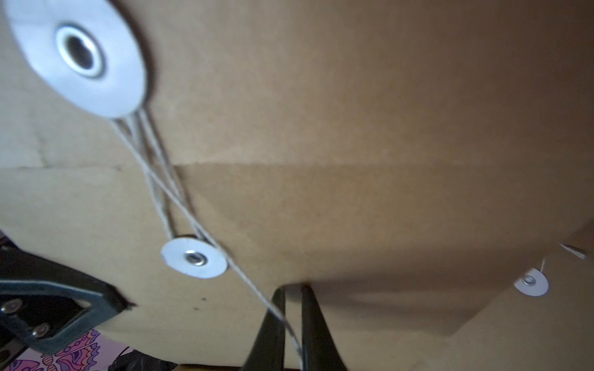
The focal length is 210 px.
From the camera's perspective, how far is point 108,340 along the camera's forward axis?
59.1cm

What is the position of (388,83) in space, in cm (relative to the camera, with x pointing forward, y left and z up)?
(4.0, -1.8, 1.7)

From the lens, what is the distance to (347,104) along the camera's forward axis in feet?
0.139

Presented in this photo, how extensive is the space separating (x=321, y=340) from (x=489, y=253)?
2.27 inches

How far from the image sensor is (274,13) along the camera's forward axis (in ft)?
0.119

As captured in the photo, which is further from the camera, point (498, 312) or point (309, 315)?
point (498, 312)

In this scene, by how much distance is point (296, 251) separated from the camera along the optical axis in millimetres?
74

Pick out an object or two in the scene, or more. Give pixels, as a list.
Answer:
- thin pale string (179, 205)

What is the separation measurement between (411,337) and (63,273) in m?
0.185

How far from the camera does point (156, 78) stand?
0.044 meters

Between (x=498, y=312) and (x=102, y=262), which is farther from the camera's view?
(x=498, y=312)

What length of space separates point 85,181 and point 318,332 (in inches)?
3.35

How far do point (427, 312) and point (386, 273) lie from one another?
0.042 metres

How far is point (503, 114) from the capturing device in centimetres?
4.0

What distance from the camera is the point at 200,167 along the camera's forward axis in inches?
2.20

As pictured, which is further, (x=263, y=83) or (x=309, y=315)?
(x=309, y=315)

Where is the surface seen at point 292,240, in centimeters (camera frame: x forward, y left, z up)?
(7.0, 0.0, -1.8)

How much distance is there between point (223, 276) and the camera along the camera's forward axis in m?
0.092
